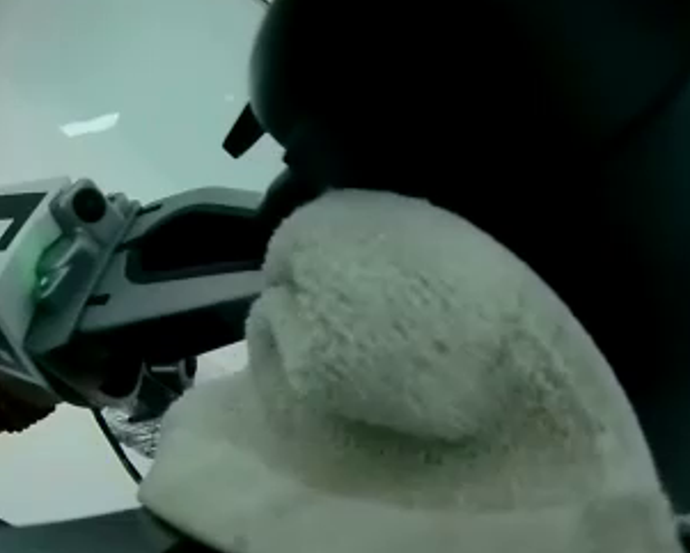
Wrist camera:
Prompt: Of pixel x=195, y=3 and pixel x=333, y=388, which sits deeper in the scene? Reply in plain English.
Response: Depth comparison of pixel x=195, y=3 and pixel x=333, y=388: the farther is pixel x=195, y=3.

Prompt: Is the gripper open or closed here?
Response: Can't tell from this view

Prompt: More than 20 cm between the camera and pixel x=420, y=398?
Response: nope

Prompt: Is pixel x=154, y=24 farther from the camera than pixel x=361, y=400?
Response: yep

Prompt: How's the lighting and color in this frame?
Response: Dim, with a greenish tint

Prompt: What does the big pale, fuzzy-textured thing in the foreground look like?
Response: A fluffy cloth or towel-like material

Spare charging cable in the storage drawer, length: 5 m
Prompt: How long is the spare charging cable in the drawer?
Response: The spare charging cable is 5 m long.

